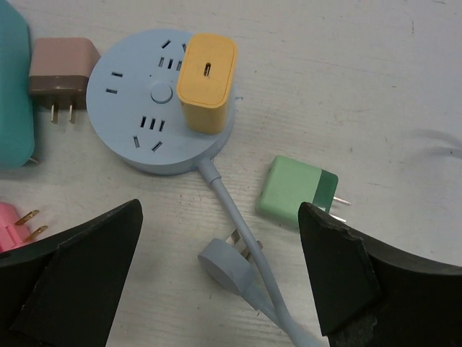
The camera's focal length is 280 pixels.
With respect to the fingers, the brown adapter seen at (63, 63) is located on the left.
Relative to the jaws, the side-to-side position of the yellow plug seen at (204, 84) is 0.8 cm left.
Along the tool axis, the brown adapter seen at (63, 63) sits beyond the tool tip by 10.0 cm.
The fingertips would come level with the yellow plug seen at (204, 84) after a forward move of 4.7 cm.
